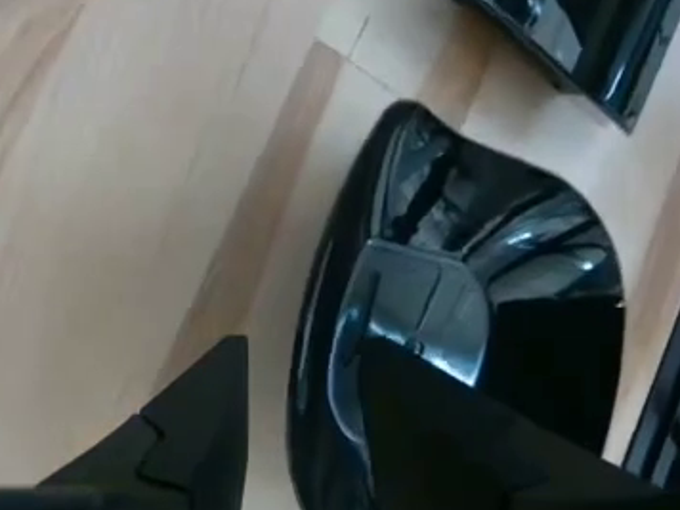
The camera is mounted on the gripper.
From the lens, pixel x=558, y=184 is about 128 mm away.
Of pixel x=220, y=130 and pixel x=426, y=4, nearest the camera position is pixel x=220, y=130.
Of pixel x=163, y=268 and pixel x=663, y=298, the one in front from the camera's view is pixel x=163, y=268.
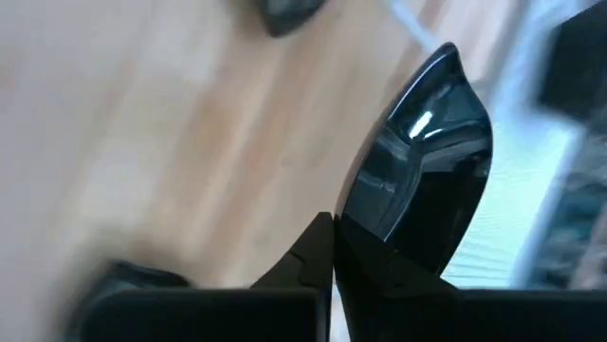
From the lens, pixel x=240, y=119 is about 232 mm away.
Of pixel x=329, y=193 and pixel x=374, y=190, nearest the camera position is pixel x=374, y=190.
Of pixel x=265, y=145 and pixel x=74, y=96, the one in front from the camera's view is pixel x=74, y=96.
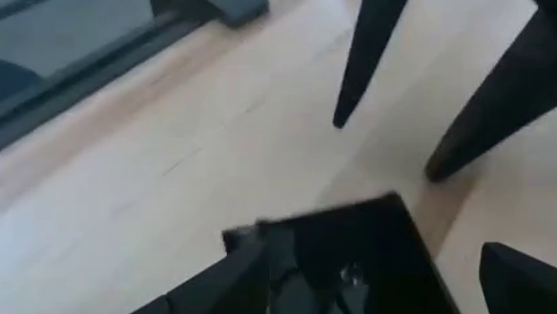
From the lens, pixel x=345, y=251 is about 129 mm away.
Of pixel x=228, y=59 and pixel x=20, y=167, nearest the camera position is pixel x=20, y=167.
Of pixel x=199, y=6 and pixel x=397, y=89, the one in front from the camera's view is pixel x=397, y=89.
